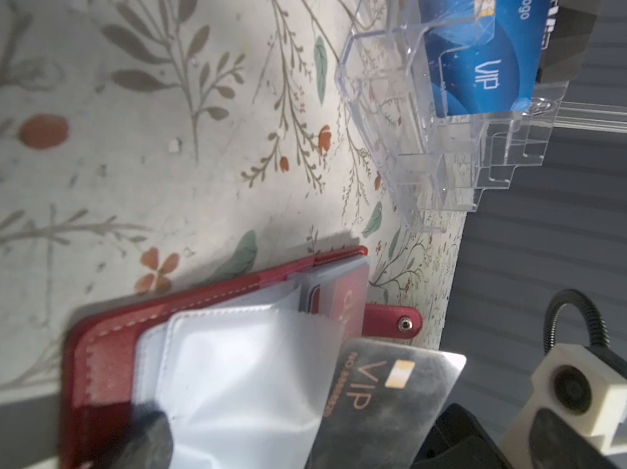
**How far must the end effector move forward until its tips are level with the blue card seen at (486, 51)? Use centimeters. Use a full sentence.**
The axial distance from the jaws to the blue card seen at (486, 51) is 13.3cm.

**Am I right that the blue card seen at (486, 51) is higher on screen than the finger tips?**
Yes.

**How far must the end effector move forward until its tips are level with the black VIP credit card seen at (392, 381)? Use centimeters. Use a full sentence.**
The axial distance from the jaws to the black VIP credit card seen at (392, 381) is 2.0cm.

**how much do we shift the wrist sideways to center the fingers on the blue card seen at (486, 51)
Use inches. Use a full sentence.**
To line the gripper up with the blue card seen at (486, 51), it needs to move 2.7in to the right.

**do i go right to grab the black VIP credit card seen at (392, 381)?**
yes

